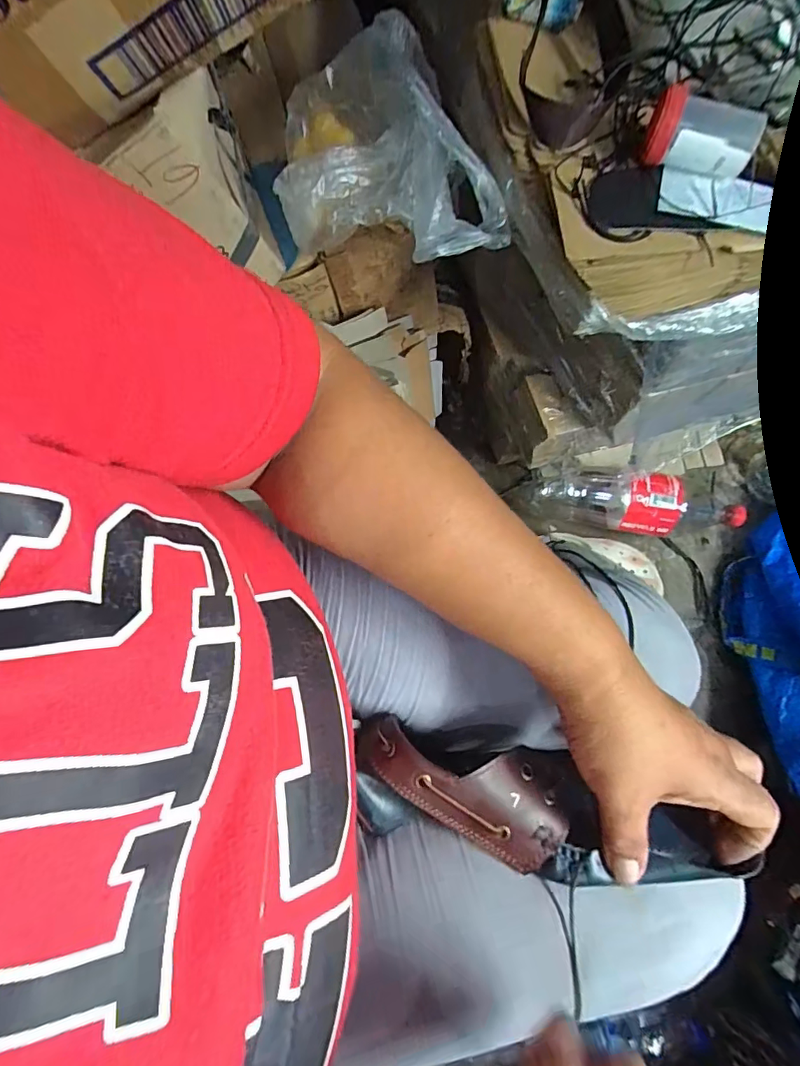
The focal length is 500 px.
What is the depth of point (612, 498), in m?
0.695
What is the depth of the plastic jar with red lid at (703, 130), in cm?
34.9
